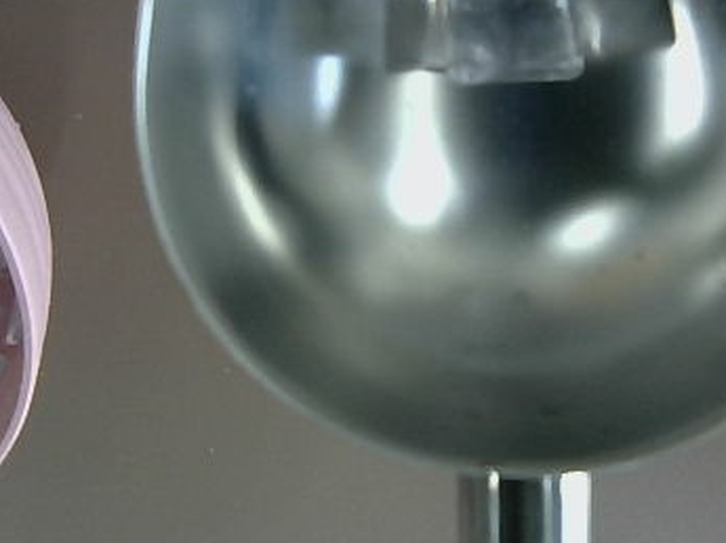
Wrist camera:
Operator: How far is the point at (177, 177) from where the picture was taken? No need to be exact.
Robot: Close to 15 cm.
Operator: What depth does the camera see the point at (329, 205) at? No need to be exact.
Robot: Roughly 15 cm.
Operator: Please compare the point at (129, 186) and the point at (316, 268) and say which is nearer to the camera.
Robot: The point at (316, 268) is in front.
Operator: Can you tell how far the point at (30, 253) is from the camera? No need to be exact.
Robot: 28 cm or so.
